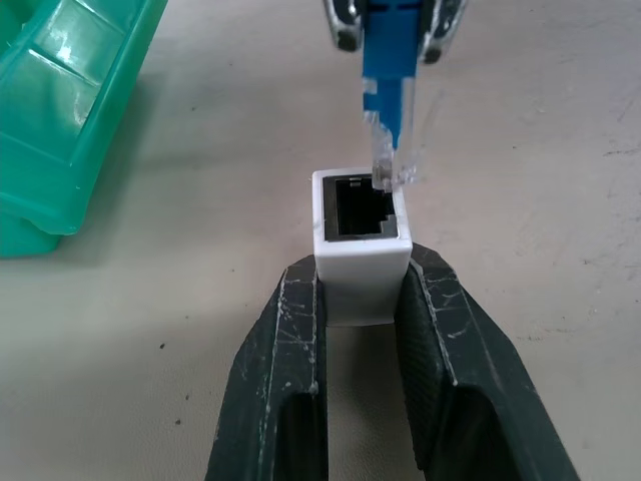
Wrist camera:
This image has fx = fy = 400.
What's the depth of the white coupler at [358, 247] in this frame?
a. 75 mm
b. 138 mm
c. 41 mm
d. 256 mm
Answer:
a.
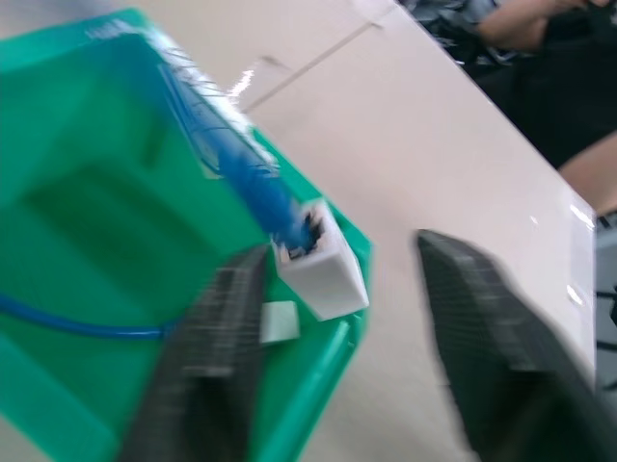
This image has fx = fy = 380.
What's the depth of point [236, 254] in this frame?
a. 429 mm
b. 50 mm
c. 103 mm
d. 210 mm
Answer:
c.
